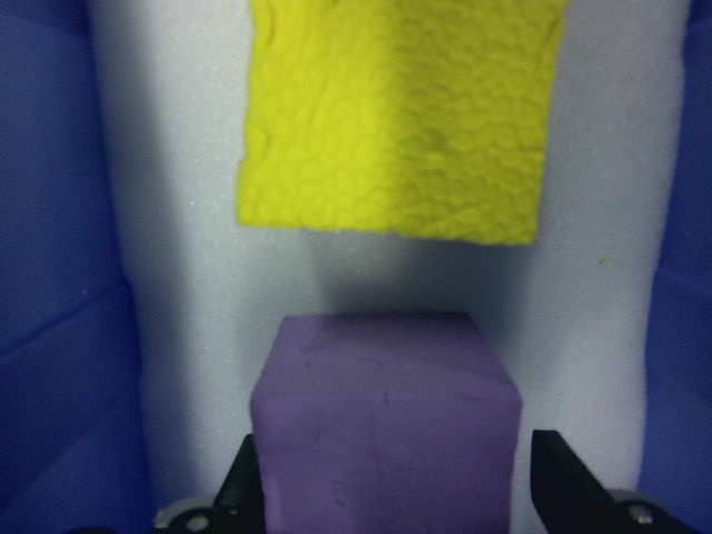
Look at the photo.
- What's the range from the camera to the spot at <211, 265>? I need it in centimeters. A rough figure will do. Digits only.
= 17
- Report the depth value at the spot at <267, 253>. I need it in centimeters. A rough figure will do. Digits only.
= 17
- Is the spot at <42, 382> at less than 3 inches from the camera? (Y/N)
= N
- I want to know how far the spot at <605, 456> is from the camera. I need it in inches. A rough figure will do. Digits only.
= 7
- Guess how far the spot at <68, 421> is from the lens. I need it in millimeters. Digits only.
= 140
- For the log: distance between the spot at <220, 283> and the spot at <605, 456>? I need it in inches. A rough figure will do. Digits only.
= 6
